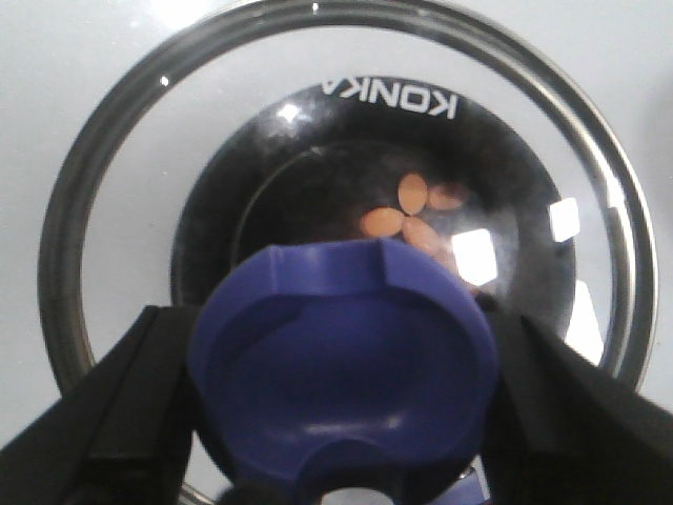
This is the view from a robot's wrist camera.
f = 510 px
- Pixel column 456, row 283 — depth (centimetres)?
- 8.9cm
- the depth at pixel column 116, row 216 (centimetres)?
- 30.5cm
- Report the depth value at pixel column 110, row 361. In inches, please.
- 3.5in
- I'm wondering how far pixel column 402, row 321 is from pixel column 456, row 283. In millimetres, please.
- 12mm
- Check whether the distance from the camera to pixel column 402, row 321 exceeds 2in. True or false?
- True
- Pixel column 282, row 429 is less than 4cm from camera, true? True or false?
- False
